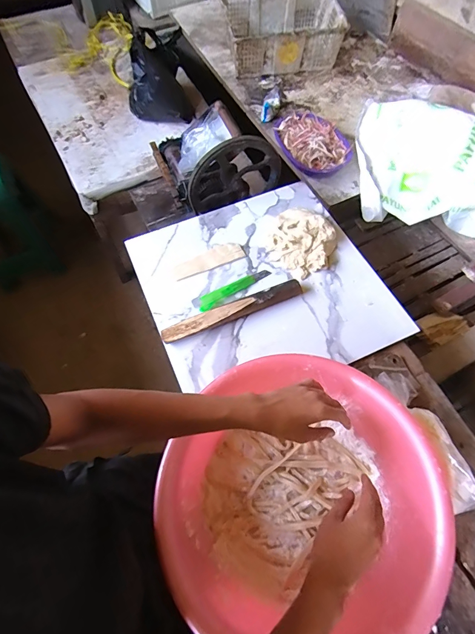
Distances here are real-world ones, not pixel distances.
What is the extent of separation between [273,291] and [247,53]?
1252 mm

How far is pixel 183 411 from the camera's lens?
451 mm

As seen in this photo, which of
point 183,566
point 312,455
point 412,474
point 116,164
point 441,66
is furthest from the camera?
point 441,66

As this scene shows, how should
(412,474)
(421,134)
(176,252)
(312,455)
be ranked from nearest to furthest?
(412,474) → (312,455) → (176,252) → (421,134)

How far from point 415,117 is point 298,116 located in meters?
0.389

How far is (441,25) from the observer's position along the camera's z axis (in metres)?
1.436

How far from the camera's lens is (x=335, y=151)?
1.223 m

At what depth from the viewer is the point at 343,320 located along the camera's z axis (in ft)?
2.488

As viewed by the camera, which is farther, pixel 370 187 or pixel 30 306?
pixel 30 306

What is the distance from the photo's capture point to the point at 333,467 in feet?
2.055

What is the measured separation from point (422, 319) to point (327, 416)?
81.2 centimetres

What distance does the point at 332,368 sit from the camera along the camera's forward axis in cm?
59.6

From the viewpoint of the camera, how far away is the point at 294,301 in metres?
0.773

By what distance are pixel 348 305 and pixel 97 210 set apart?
1.023m

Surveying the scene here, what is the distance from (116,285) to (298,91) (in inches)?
46.71

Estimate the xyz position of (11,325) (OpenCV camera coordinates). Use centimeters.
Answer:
(-110.1, 4.3, 173.7)

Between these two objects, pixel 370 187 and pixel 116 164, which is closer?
pixel 370 187

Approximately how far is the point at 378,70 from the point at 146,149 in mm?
1077

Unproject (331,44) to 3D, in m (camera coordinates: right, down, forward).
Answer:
(0.392, -1.132, 1.480)

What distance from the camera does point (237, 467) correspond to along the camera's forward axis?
62.8cm

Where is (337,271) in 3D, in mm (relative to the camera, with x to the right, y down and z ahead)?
(229, -103, 814)

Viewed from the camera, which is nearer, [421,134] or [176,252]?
[176,252]

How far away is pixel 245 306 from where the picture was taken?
73.6cm
